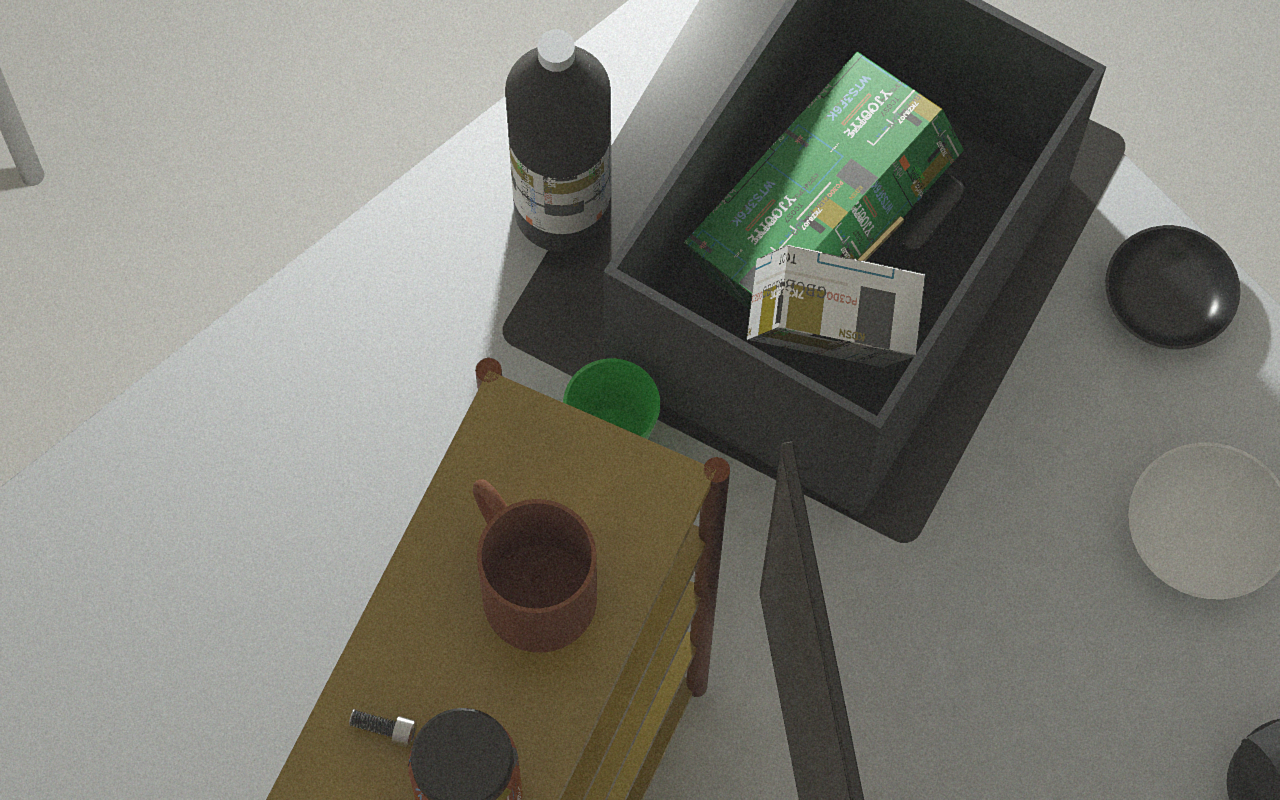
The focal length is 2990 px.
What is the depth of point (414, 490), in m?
2.596
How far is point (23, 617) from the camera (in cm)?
255.2
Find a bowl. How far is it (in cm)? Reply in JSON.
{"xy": [1172, 287], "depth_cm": 266.5}
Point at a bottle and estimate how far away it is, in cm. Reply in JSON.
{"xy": [560, 143], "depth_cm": 246.9}
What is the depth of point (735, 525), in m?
2.587
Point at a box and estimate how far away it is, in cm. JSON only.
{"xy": [829, 177], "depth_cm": 250.4}
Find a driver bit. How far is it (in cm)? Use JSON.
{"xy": [881, 239], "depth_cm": 252.7}
